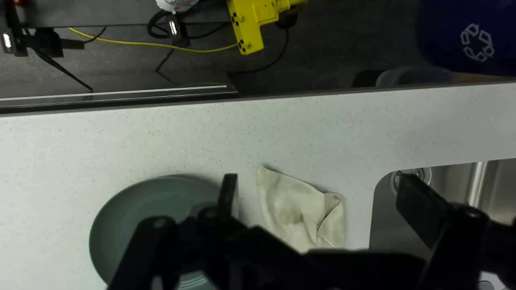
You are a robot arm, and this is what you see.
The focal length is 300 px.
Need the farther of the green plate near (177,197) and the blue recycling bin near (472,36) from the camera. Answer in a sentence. The blue recycling bin lies farther out.
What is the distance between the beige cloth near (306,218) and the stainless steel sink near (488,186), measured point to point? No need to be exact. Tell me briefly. Estimated: 393 mm.
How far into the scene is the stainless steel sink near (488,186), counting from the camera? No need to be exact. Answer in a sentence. I'd estimate 601 mm.
